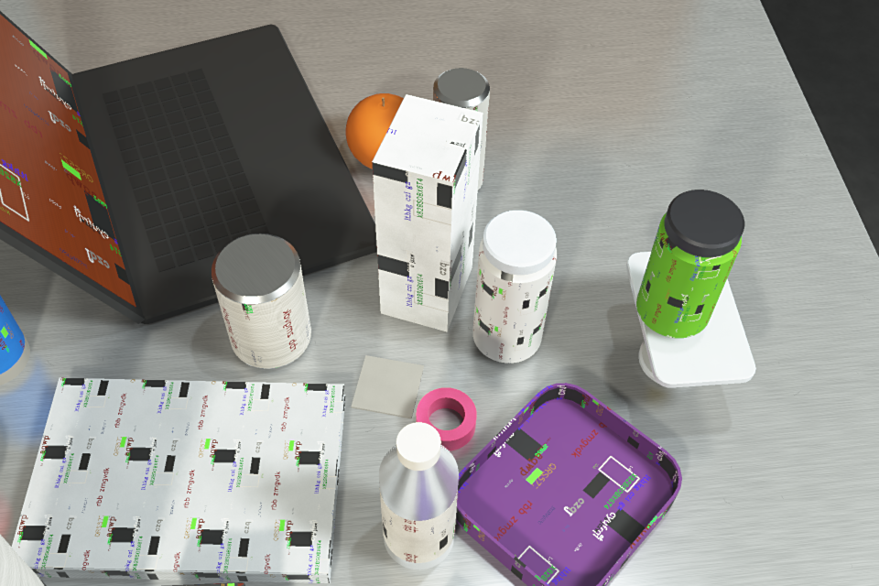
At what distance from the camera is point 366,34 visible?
3.813 ft

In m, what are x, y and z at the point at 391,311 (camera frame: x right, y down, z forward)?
(-0.045, 0.018, 0.920)

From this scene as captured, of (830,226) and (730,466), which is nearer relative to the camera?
(730,466)

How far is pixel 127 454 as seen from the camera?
0.82 m

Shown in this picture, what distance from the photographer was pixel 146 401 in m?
0.85

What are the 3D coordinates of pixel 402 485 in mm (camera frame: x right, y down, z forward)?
(-26, 134, 685)

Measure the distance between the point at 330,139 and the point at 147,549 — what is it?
469 millimetres

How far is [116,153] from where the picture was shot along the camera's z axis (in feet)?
3.37

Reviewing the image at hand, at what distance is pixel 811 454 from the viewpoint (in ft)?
2.79

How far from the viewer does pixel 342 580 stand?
30.67 inches

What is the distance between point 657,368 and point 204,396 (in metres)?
0.39

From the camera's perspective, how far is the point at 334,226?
97.5 centimetres

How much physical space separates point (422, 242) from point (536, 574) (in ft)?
0.92

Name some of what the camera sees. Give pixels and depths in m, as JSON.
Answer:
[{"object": "can", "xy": [262, 299], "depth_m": 0.805}, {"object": "jar", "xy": [514, 285], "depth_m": 0.796}]

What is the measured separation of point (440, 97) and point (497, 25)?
12.02 inches

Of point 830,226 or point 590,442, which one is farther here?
point 830,226

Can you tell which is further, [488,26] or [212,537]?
[488,26]

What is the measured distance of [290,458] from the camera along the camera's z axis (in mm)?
819
